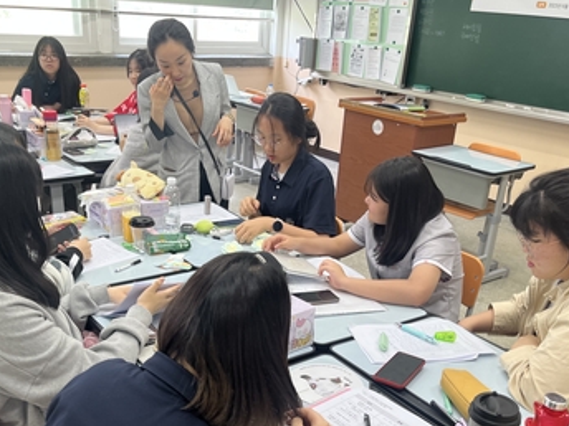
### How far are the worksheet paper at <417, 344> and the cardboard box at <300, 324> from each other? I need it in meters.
0.286 meters

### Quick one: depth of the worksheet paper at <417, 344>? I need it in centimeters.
201.0 centimeters

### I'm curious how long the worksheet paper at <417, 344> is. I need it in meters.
0.318 meters

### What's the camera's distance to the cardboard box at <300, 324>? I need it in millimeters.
1956 millimeters

